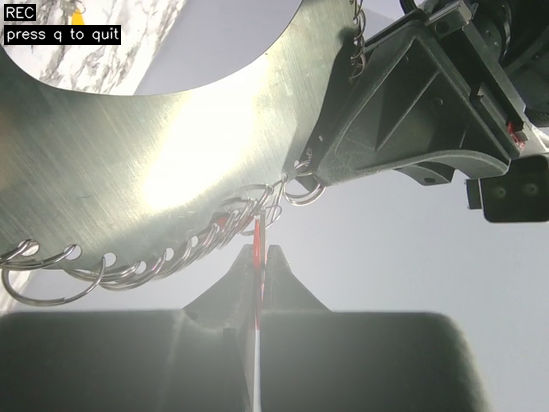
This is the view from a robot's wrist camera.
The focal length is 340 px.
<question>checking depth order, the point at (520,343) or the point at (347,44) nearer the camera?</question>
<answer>point at (347,44)</answer>
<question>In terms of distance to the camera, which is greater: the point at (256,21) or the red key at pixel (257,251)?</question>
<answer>point at (256,21)</answer>
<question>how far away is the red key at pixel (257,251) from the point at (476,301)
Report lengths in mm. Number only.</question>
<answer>745</answer>
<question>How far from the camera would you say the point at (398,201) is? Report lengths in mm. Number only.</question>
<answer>729</answer>
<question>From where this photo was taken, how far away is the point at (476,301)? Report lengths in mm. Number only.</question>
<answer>703</answer>
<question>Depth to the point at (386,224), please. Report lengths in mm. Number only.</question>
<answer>719</answer>
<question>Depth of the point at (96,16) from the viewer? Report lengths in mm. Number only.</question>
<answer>532</answer>
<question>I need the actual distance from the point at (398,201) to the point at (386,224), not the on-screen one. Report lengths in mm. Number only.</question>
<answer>59</answer>
